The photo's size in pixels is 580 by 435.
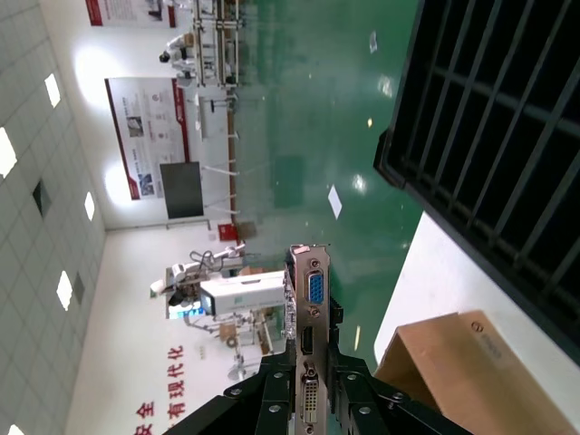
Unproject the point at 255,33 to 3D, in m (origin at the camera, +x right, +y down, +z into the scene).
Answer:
(-0.542, -2.738, 5.194)

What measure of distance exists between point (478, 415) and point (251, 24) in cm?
589.3

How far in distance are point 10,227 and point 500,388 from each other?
19.670ft

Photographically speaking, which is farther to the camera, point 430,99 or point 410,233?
point 410,233

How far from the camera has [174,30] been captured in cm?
670.8

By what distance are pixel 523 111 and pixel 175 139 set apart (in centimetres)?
801.1

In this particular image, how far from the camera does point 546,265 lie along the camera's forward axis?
1.138 ft

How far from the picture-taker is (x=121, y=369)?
641.0 cm

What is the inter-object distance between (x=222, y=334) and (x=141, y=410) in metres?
1.843

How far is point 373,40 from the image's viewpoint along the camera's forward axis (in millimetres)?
2203

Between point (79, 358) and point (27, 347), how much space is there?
169.5 centimetres

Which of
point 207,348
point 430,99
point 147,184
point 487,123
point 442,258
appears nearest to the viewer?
point 487,123

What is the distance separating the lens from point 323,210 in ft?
10.834

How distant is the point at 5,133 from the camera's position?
493.8 centimetres

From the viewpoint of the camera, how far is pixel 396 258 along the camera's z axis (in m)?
2.206

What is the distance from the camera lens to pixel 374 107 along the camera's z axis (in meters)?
2.282

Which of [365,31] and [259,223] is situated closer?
[365,31]

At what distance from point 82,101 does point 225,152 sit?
118.47 inches

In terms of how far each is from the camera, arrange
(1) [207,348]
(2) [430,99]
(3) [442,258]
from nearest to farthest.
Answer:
(2) [430,99] → (3) [442,258] → (1) [207,348]

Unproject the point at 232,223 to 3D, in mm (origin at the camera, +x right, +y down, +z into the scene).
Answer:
(-1498, 86, 8967)

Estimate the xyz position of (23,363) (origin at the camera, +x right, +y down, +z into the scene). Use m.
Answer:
(-3.648, 1.953, 4.761)

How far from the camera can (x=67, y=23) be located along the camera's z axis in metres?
6.367

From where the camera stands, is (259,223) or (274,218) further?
(259,223)
